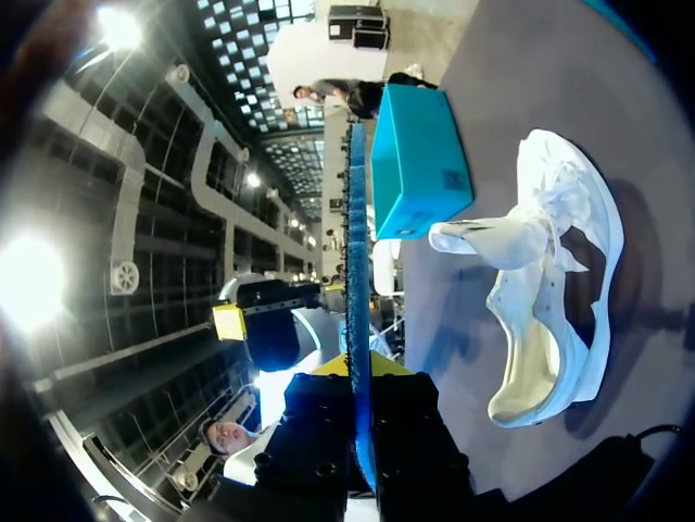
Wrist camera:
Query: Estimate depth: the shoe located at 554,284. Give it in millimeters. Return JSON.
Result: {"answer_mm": 119}
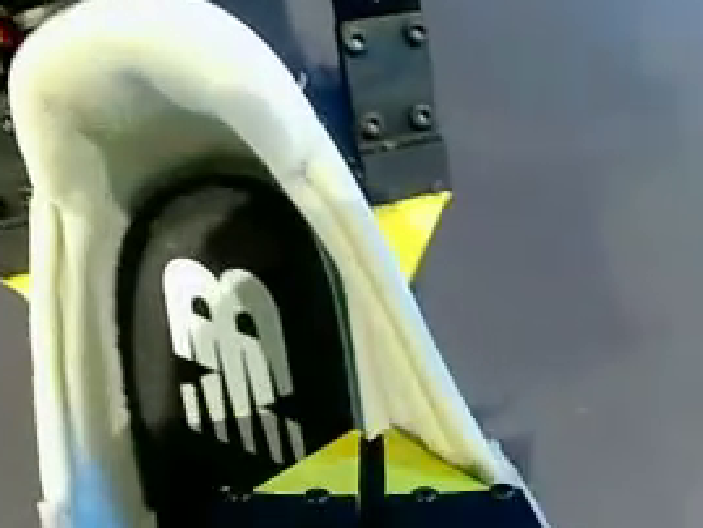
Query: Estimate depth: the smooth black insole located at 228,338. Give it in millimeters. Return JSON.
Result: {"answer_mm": 135}
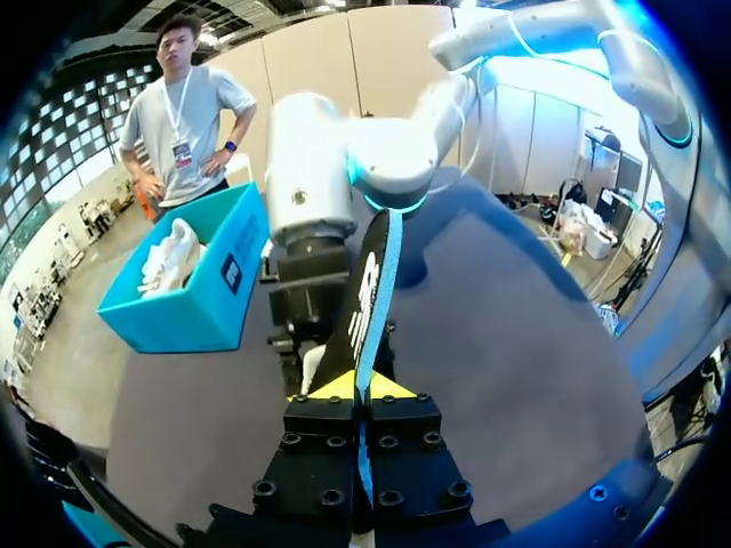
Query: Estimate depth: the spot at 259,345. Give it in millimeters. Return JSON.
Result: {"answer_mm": 343}
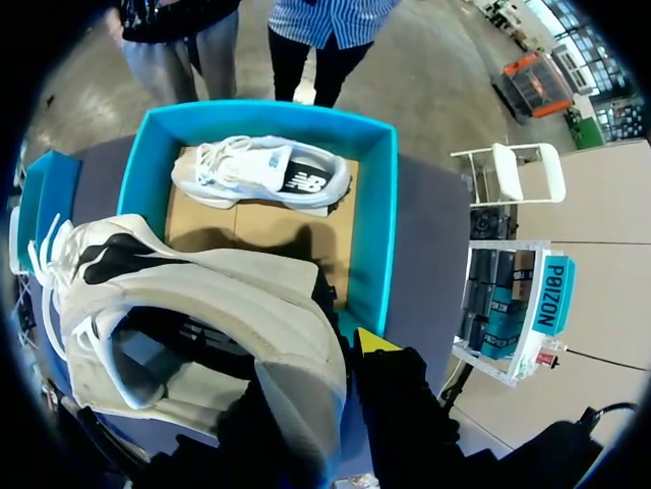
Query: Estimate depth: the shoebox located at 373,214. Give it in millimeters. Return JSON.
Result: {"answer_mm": 308}
